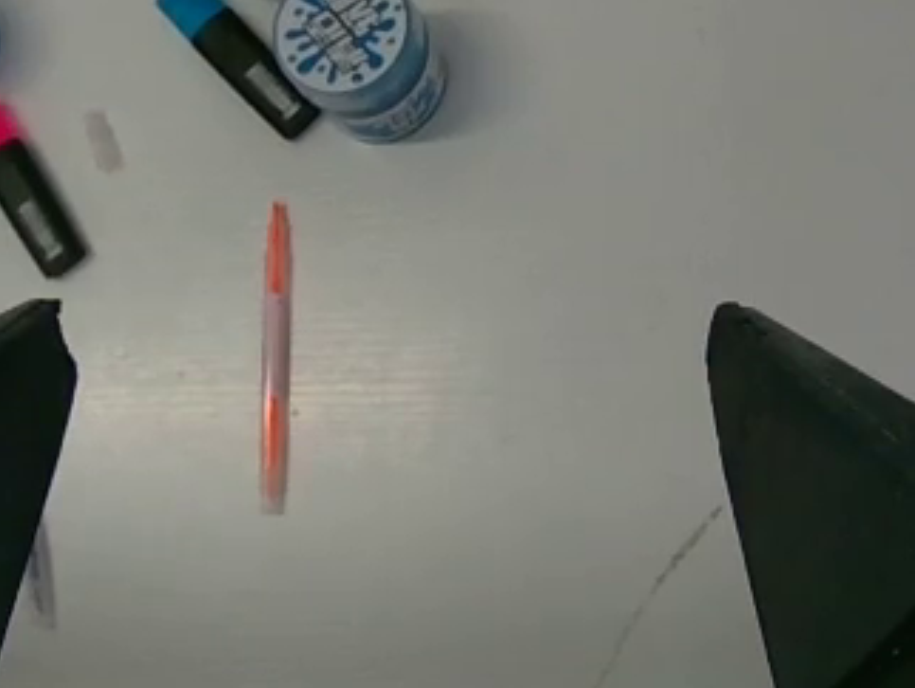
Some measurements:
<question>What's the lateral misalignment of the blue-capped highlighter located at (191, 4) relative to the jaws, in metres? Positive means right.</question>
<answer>-0.116</answer>
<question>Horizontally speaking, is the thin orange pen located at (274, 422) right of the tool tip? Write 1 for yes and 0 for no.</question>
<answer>0</answer>
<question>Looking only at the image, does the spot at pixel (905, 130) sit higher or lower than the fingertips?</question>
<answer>higher</answer>
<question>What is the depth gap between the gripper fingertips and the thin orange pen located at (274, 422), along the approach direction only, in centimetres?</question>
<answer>16.9</answer>
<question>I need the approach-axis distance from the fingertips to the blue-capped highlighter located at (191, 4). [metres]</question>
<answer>0.350</answer>
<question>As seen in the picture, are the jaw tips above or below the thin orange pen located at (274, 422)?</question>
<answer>above</answer>
